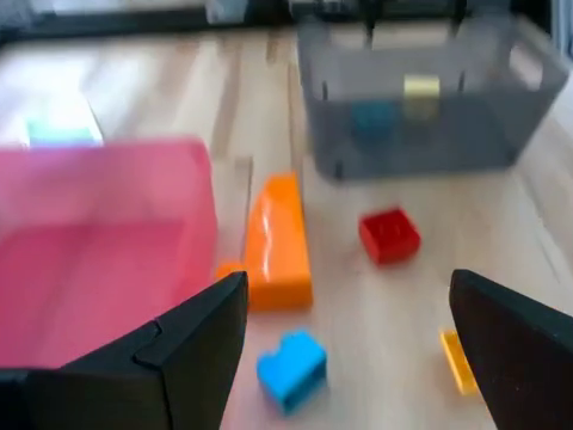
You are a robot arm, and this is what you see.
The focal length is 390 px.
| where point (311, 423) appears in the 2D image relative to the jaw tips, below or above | Below. |
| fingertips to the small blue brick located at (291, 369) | Left 0.9 inches / down 3.1 inches / forward 2.2 inches. |
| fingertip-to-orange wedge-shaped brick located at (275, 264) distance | 5.0 inches. |
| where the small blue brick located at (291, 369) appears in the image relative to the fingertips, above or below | Below. |
